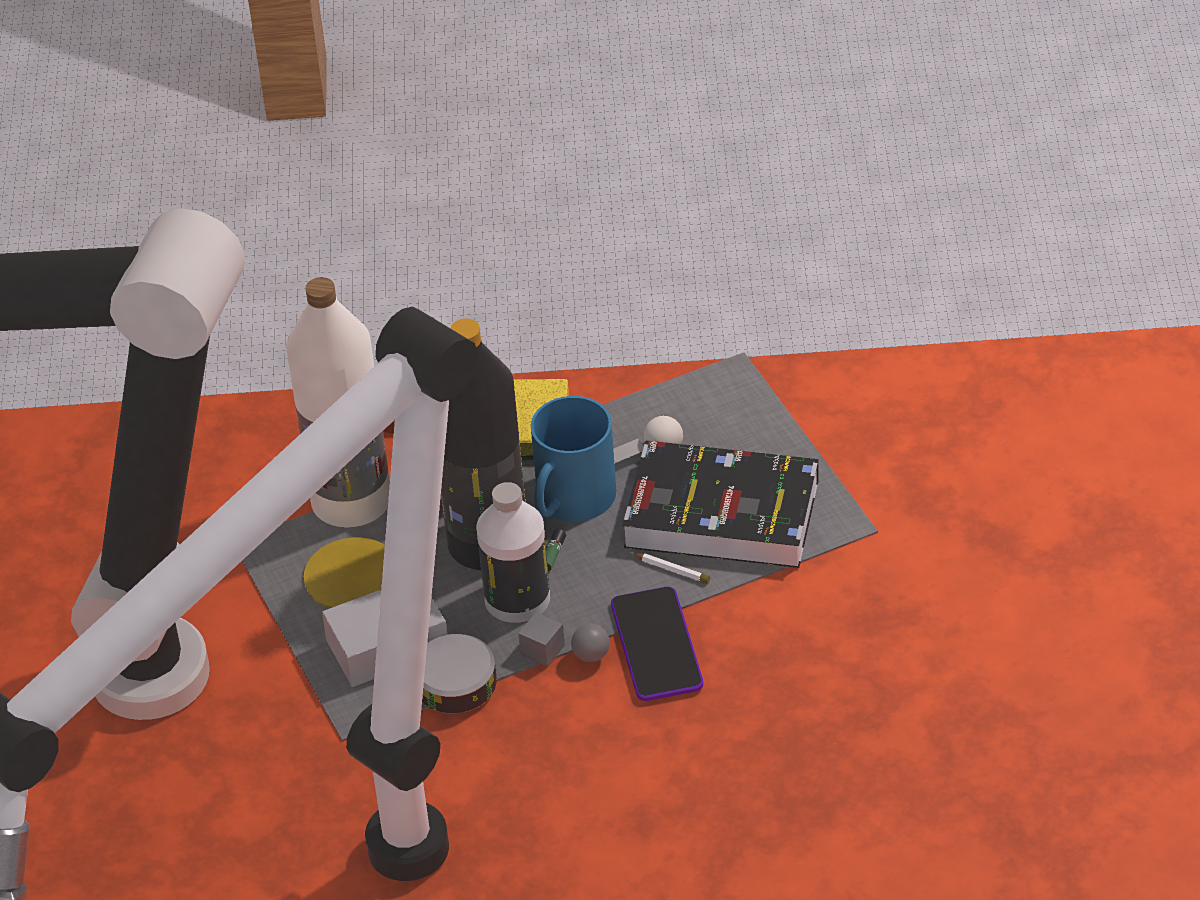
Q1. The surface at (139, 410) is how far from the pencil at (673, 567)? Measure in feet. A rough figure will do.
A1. 2ft.

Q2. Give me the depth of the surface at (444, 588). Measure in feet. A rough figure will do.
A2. 12ft.

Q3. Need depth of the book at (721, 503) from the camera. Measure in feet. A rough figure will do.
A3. 12ft.

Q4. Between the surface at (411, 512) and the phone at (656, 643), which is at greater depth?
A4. The phone at (656, 643).

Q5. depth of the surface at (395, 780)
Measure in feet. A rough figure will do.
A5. 11ft.

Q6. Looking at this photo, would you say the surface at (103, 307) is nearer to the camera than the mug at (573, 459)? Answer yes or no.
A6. Yes.

